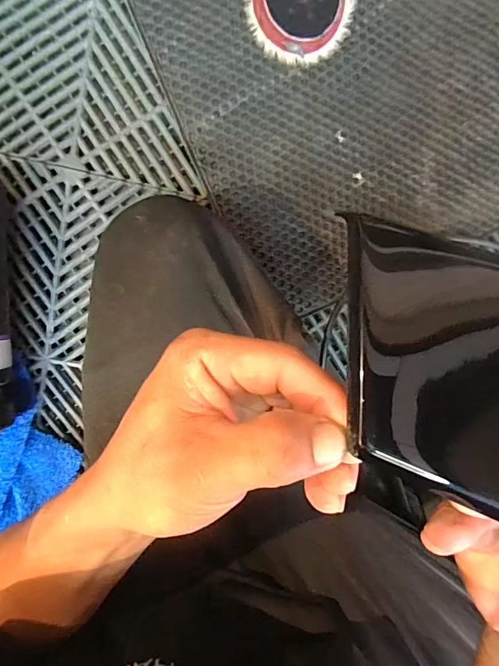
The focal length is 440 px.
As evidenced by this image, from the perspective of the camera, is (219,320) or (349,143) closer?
(219,320)

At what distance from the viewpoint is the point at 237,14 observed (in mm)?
461

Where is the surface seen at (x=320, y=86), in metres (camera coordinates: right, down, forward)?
(0.070, -0.248, 0.483)

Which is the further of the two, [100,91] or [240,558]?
[100,91]

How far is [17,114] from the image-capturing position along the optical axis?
0.45m

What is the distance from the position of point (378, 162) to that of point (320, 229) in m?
0.09

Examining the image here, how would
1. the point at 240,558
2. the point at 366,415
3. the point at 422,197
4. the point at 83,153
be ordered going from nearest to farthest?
the point at 366,415, the point at 240,558, the point at 83,153, the point at 422,197

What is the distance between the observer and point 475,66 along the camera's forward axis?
1.704ft

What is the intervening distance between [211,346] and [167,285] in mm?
181

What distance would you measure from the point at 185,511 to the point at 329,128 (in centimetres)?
44.3

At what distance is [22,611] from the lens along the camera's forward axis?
0.24m

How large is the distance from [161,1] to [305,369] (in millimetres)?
448

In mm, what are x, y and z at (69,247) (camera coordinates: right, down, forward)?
(-190, -87, 463)

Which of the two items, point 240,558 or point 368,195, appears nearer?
point 240,558

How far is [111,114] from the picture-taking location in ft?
1.52

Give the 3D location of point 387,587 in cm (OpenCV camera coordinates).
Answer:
(12.1, 22.6, 38.4)

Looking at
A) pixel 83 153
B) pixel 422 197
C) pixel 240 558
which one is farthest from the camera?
pixel 422 197

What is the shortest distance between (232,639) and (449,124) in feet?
1.78

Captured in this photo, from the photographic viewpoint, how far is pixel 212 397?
0.17 meters

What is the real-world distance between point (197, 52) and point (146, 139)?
3.71 inches

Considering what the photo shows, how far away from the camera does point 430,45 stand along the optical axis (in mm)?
506

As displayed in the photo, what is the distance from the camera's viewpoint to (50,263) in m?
0.46

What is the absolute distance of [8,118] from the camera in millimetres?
449
